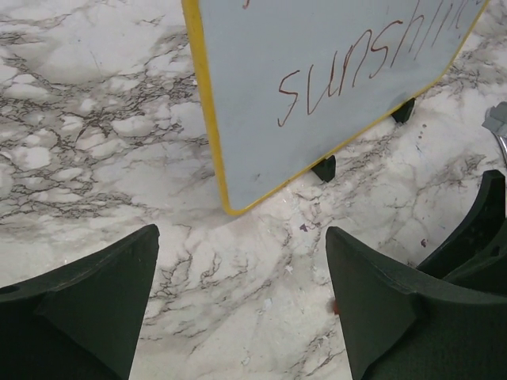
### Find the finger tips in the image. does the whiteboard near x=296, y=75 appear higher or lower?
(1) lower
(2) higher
2

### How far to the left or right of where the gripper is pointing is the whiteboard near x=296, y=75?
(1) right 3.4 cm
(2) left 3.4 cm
1

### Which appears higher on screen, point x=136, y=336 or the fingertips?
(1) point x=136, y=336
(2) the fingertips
2

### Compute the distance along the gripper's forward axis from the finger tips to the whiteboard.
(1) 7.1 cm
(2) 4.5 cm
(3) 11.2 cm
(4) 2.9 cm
3

